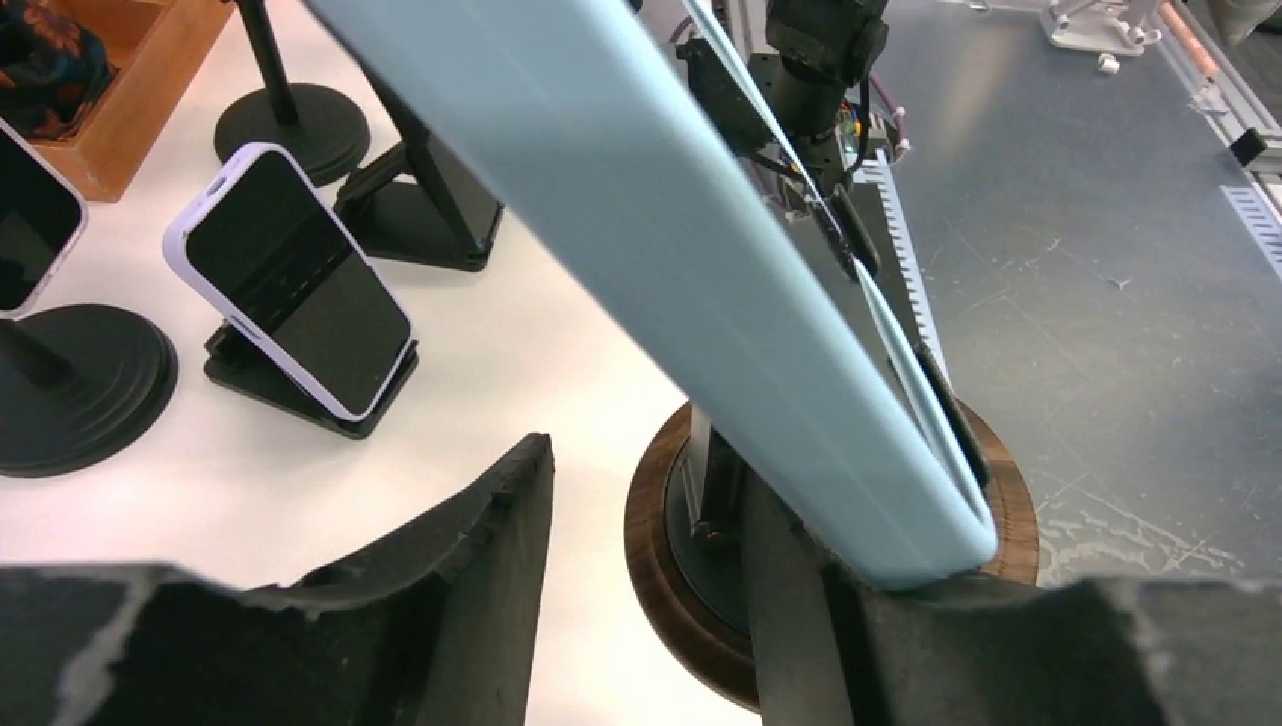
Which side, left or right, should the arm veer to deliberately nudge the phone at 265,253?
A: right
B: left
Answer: B
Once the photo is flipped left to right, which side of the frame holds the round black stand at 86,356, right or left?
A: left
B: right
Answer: B
